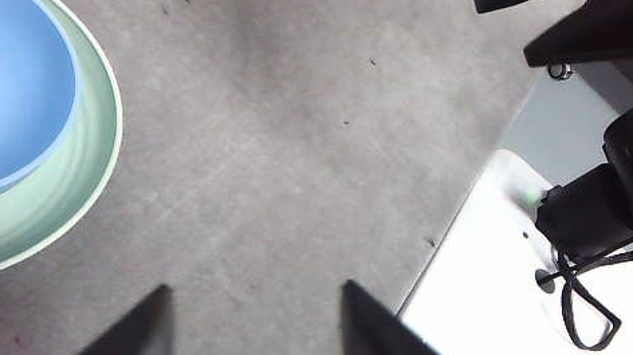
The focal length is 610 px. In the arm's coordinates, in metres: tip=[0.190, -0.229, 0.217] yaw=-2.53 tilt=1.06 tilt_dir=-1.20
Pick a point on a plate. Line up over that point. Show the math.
Plate: pixel (69, 194)
Where the gripper would land: below the picture
Error right in the picture ~ -0.036 m
Error up in the picture ~ 0.104 m
Picture right, in the arm's axes = (cos(yaw), sin(yaw)) = (cos(-2.53), sin(-2.53)) = (-0.819, -0.574)
Picture up, in the arm's axes = (-sin(yaw), cos(yaw)) = (0.574, -0.819)
Move = error right * picture right + error up * picture up = -0.036 * (-0.819, -0.574) + 0.104 * (0.574, -0.819) = (0.089, -0.065) m
New position = tip + move = (0.190, -0.229) + (0.089, -0.065) = (0.279, -0.294) m
Distance to move = sqrt(0.089**2 + (-0.065)**2) = 0.110 m
Lined up to begin with (within 0.02 m)? 0.110 >= 0.02, so no
